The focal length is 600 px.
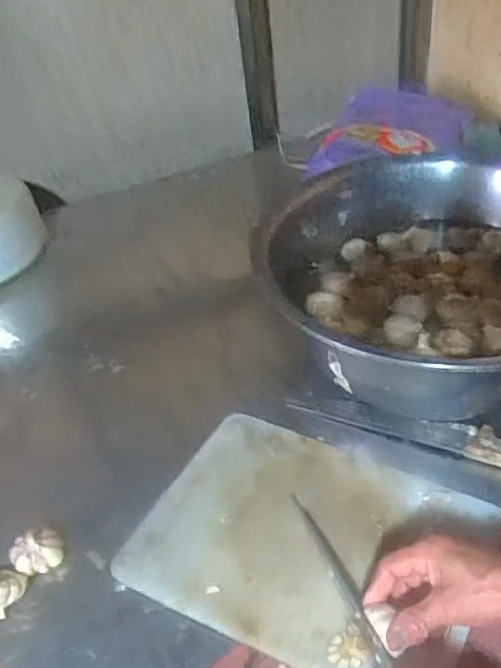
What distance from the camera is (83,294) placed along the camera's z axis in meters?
1.029

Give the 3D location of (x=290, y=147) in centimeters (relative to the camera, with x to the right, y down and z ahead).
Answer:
(9.8, -37.5, 134.1)

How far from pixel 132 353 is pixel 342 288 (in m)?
0.297

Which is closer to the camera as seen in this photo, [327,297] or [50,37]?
[327,297]

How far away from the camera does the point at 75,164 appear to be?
128.9 cm

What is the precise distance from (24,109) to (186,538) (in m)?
0.893

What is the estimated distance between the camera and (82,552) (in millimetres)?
630

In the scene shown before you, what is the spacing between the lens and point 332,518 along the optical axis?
0.591 m

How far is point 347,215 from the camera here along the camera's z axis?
890 mm

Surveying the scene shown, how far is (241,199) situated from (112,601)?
0.833 metres

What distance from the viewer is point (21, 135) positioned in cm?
122.6

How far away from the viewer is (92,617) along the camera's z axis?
22.15 inches

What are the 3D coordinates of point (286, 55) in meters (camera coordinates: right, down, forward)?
(0.102, -0.633, 1.541)

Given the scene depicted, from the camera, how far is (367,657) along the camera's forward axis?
0.463 meters

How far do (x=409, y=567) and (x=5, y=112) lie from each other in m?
1.067

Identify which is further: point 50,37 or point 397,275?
point 50,37

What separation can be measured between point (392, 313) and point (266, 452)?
0.241 m

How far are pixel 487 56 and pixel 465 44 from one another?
0.052 meters

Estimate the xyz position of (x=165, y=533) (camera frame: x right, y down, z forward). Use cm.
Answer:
(-8.4, 20.8, 60.7)

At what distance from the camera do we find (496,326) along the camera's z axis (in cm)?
69.9
